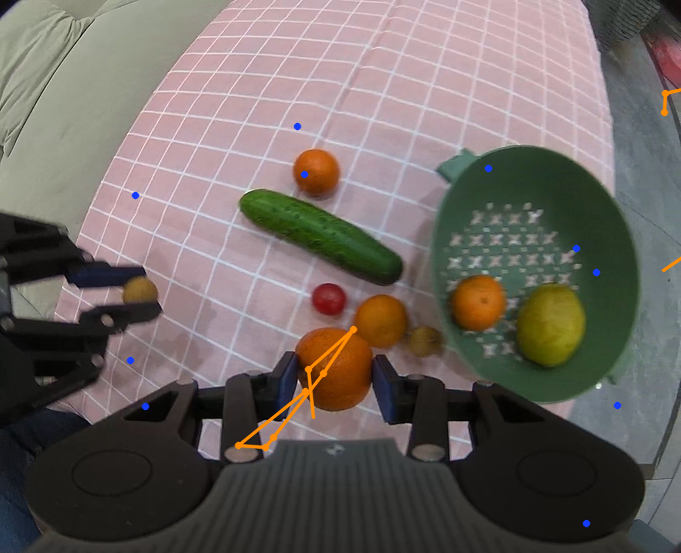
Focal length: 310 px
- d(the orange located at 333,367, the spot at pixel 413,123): 27.0 centimeters.
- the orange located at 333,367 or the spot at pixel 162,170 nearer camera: The orange located at 333,367.
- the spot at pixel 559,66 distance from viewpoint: 27.8 centimeters.
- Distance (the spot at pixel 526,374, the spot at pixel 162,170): 43.3 centimeters.
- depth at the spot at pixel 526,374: 22.2 centimeters.
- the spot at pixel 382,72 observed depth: 30.3 centimeters.
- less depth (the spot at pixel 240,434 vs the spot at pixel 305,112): The spot at pixel 240,434.
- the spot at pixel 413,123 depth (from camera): 29.1 centimeters.
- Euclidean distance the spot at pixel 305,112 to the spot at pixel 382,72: 10.4 centimeters.
